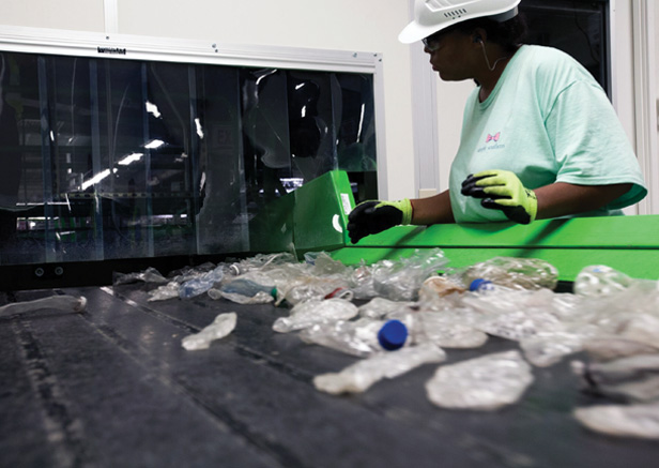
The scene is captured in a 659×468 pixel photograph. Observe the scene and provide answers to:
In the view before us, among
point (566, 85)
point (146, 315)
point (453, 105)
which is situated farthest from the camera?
point (453, 105)

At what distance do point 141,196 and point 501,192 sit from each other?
4.79ft

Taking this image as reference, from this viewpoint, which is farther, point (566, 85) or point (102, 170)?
point (102, 170)

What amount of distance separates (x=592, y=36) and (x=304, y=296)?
9.74 ft

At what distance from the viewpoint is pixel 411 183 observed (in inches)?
99.7

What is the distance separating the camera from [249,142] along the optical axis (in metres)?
2.15

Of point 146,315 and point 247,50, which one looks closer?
point 146,315

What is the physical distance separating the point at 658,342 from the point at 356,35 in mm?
2207

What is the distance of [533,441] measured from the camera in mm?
393

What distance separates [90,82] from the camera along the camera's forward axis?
198 cm

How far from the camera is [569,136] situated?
1.32 m

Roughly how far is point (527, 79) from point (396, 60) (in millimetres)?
1167

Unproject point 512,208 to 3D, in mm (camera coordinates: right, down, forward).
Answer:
(451, -63, 1178)

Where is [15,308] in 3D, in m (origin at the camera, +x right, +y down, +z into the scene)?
(-0.79, 0.19, 1.21)

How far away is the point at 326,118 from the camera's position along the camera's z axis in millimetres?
2301

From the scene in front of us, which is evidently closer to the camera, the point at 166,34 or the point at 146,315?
the point at 146,315

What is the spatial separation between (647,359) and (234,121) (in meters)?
1.91

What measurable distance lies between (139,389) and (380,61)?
7.17ft

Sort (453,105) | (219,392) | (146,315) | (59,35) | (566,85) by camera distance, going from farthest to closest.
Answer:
(453,105) > (59,35) > (566,85) > (146,315) > (219,392)

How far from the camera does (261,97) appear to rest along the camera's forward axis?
220cm

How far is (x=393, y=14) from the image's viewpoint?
2.51 meters

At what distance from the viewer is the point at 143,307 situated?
4.03ft

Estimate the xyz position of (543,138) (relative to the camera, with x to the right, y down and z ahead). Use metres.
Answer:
(0.63, -0.28, 1.42)
